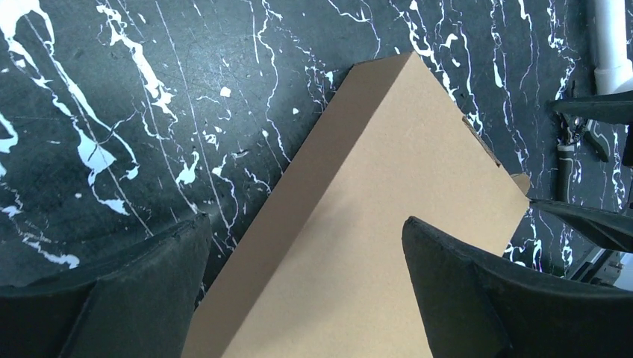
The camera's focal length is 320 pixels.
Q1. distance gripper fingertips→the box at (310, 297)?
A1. 57mm, roughly.

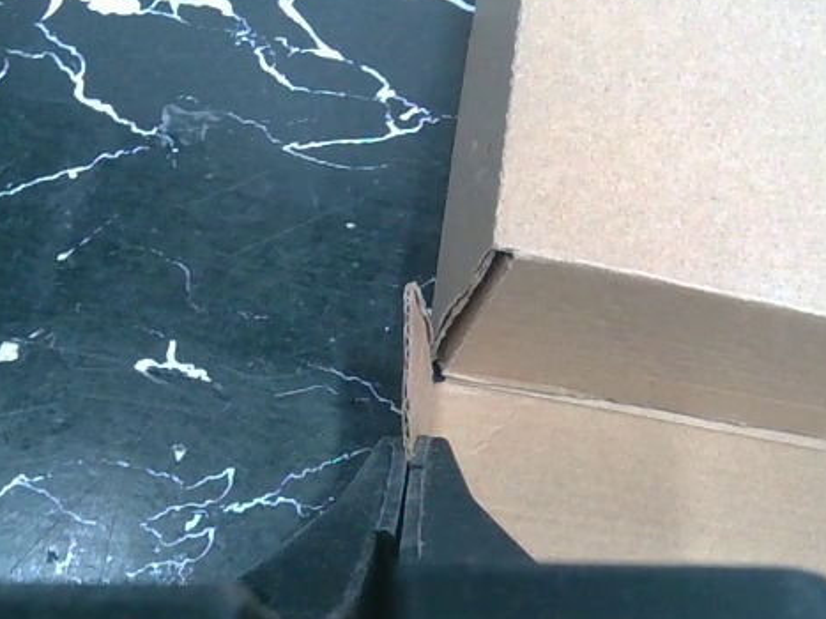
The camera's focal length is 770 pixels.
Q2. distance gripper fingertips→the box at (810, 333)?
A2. 77mm, roughly.

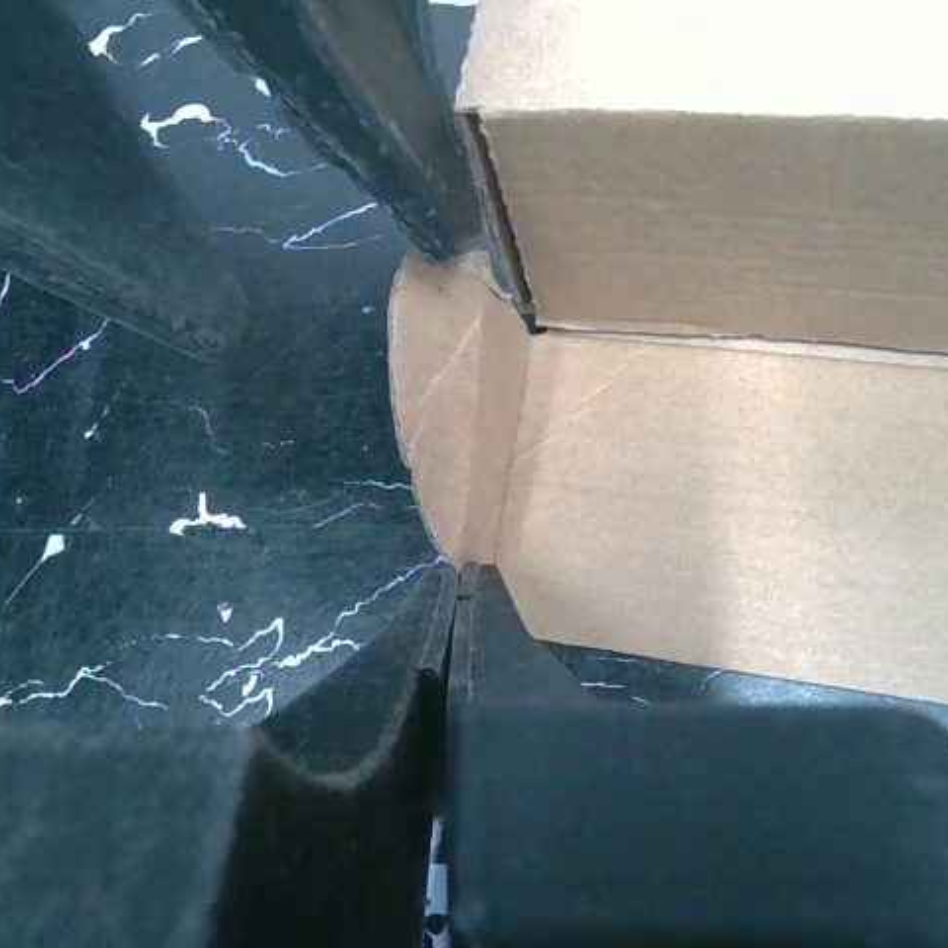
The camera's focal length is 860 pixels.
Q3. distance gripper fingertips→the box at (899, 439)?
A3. 82mm, roughly.

